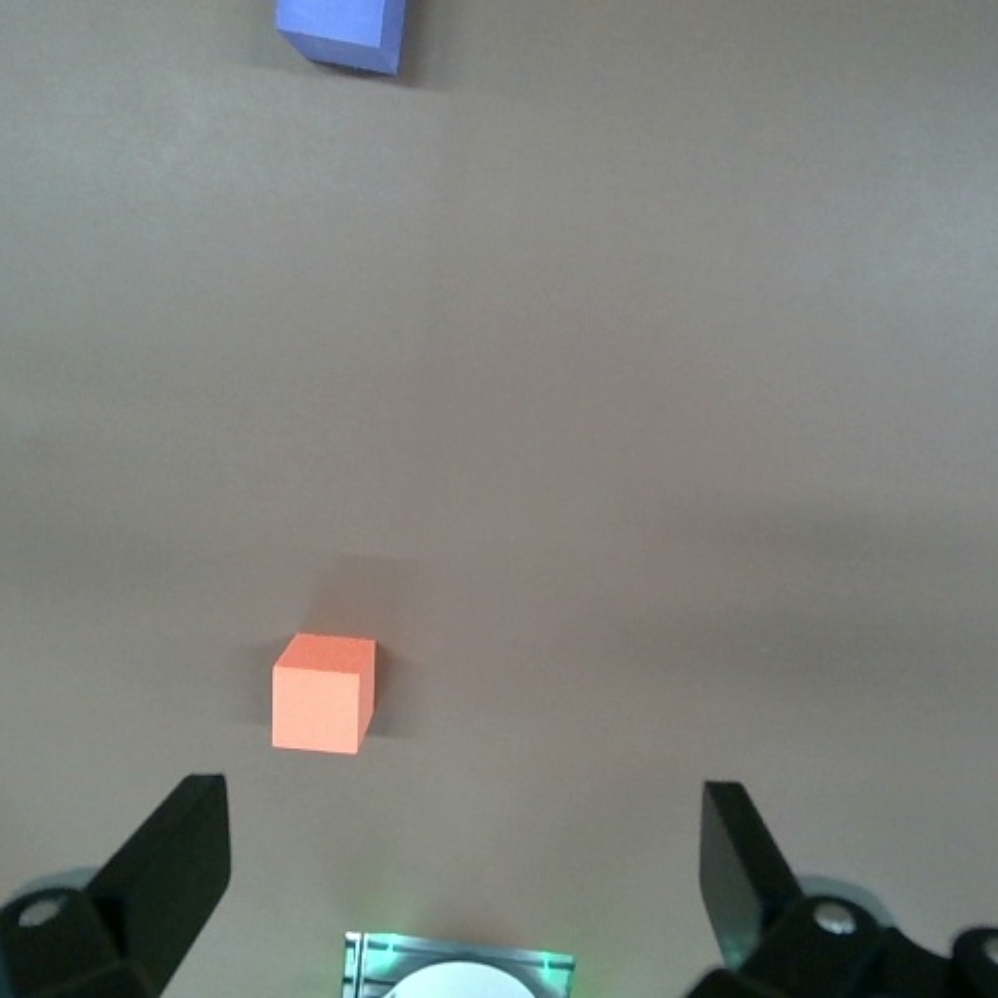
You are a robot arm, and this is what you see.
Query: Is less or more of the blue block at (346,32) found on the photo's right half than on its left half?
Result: Less.
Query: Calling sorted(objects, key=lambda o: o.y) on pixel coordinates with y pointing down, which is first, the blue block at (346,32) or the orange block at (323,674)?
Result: The blue block.
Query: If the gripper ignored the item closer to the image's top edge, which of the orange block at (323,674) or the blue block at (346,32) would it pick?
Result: The orange block.
